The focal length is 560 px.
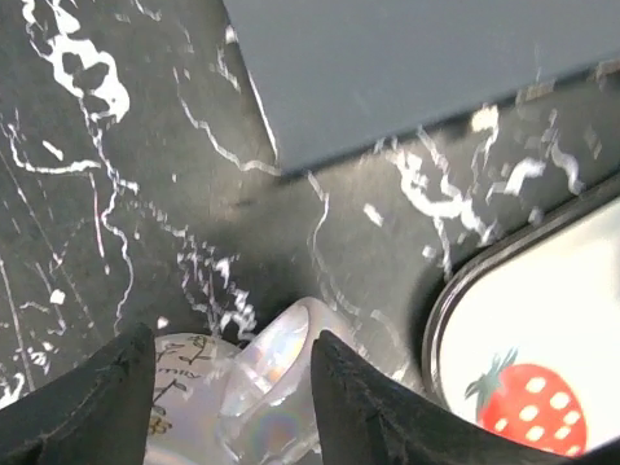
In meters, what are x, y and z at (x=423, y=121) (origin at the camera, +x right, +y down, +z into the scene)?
(0.037, -0.037, 0.196)

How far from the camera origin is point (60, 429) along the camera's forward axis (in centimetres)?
7.4

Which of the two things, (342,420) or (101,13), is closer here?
(342,420)

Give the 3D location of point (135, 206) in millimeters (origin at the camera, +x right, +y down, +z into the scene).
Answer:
(-76, -11, 237)

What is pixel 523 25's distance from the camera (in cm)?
19.6

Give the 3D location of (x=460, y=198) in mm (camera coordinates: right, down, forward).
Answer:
(61, -13, 242)

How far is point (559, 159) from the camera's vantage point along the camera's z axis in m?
0.243

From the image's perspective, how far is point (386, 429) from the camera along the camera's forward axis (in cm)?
8.0

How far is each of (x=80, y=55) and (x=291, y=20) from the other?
99mm

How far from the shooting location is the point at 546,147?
242mm

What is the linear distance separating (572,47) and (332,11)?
0.260 feet

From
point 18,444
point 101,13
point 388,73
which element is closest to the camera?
point 18,444

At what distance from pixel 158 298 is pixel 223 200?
0.052m

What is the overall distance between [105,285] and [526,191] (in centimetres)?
18.2

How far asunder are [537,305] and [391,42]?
0.124 meters

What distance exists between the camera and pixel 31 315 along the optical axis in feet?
0.778

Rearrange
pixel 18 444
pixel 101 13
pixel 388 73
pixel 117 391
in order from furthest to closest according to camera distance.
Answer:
pixel 101 13
pixel 388 73
pixel 117 391
pixel 18 444

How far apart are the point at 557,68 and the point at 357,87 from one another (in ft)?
0.213

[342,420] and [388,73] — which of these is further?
[388,73]

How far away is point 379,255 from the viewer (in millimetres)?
242

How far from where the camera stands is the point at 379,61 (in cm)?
19.4

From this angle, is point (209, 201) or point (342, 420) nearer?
point (342, 420)

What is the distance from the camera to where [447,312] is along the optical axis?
229 millimetres
